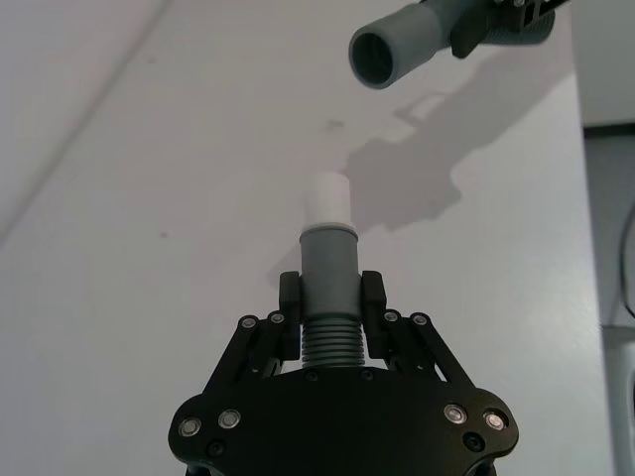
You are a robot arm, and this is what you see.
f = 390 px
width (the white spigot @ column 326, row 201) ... 2 cm.
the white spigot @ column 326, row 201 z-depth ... 18 cm.
